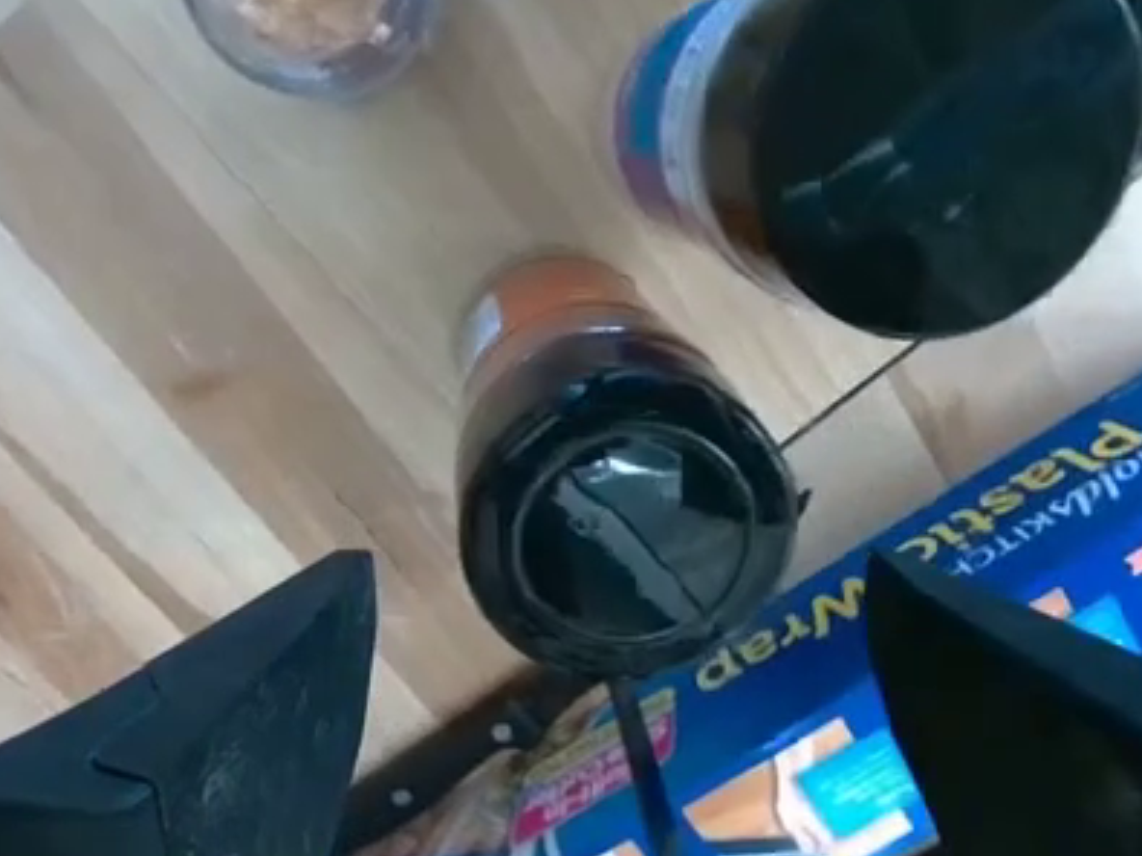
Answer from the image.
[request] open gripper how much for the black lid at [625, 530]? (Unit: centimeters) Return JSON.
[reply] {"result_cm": 4.3}
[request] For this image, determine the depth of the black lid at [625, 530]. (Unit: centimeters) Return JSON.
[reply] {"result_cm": 12.0}
